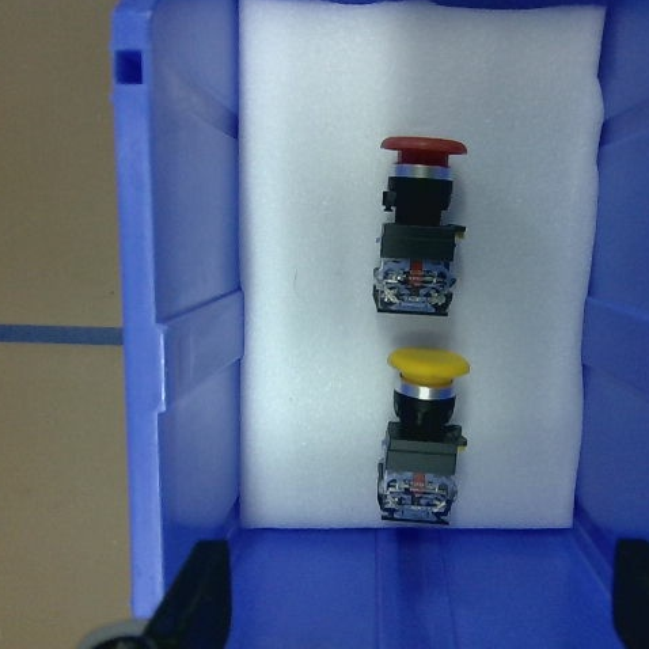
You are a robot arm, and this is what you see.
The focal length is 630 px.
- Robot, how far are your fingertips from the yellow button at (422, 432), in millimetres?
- That's about 129 millimetres.
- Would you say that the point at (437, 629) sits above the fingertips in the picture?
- No.
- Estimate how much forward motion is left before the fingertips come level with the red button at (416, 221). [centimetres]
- The red button at (416, 221) is 12.8 centimetres ahead.
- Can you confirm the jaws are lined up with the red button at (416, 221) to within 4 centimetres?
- no
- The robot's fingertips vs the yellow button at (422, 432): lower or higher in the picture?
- The robot's fingertips are lower in the picture.
